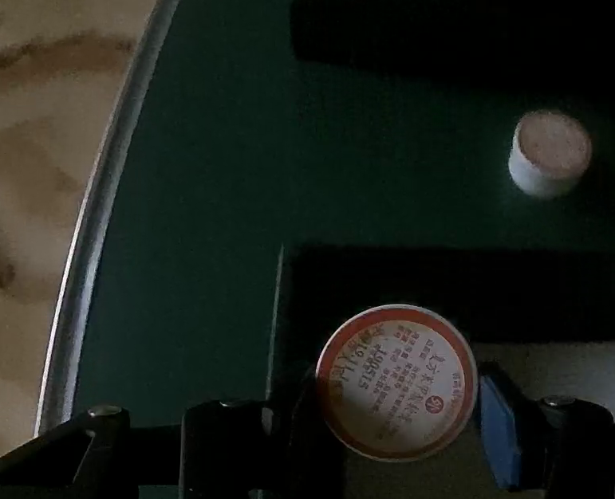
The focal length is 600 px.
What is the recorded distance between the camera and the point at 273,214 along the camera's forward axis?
29.9 cm

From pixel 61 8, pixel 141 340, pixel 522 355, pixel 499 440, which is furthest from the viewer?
pixel 61 8

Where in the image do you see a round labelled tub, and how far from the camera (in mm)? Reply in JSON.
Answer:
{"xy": [397, 382], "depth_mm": 129}

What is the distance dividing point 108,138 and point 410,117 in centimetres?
17.3

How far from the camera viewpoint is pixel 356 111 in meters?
0.32

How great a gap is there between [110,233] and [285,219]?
94mm

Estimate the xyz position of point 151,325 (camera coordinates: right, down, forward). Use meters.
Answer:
(-0.075, 0.036, 0.280)

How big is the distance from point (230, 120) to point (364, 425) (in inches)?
9.27

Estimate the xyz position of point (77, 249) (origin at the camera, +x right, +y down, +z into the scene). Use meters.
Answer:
(-0.122, 0.001, 0.300)

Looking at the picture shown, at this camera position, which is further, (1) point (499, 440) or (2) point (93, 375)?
(2) point (93, 375)

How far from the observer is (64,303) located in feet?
0.94

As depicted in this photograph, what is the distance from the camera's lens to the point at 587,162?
26.6cm

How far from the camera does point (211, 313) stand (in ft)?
0.92

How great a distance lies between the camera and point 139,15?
400mm

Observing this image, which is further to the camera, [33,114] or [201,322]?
[33,114]

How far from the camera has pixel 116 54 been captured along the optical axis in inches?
15.10

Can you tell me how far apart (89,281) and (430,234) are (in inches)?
6.83

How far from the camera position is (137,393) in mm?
265
